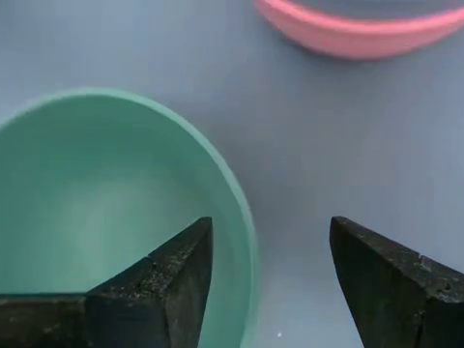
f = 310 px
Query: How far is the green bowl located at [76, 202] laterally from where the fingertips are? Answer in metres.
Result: Something like 0.104 m to the left.
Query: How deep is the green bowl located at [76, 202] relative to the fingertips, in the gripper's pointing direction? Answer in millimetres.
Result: Around 63 mm to go.
